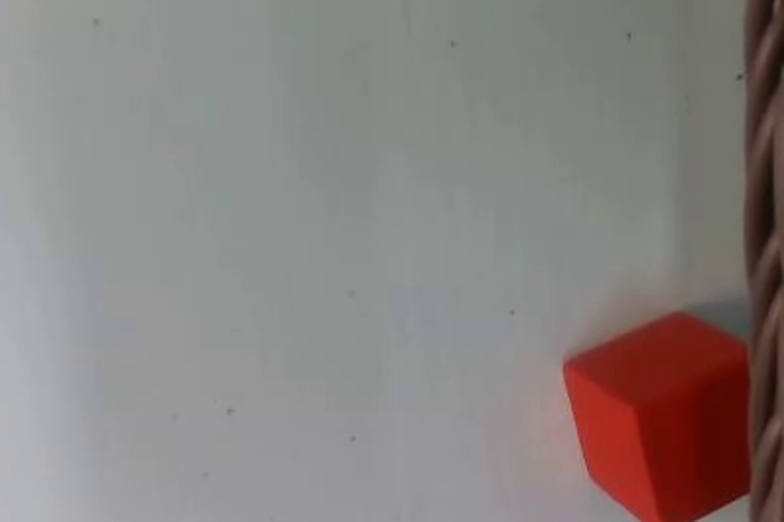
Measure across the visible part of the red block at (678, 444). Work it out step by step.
Actual size ≈ 4.2 cm
Endpoints: (649, 319), (696, 520)
Size in the image = sqrt((696 - 649)^2 + (520 - 319)^2) = 206 px
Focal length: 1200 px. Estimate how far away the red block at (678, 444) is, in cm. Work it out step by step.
Depth = focal length * actual size / size in the image = 1200 * 4.2 / 206 = 24.5 cm
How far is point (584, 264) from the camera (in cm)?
24.9
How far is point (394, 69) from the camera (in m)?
0.225
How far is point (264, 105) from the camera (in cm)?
21.7
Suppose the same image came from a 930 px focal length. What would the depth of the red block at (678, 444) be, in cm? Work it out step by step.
Depth = focal length * actual size / size in the image = 930 * 4.2 / 206 = 19.0 cm
